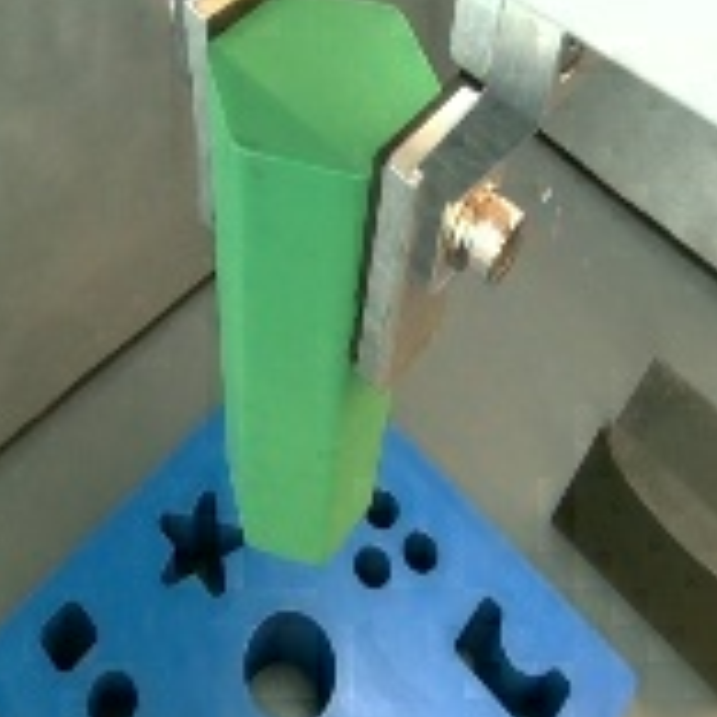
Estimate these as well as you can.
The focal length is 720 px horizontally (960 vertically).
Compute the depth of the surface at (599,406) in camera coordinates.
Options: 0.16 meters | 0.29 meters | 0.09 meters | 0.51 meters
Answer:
0.51 meters
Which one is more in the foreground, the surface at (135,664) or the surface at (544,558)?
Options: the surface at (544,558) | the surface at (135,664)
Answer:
the surface at (135,664)
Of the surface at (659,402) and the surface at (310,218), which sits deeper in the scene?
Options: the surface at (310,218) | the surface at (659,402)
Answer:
the surface at (659,402)
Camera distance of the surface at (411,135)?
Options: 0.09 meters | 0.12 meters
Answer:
0.12 meters
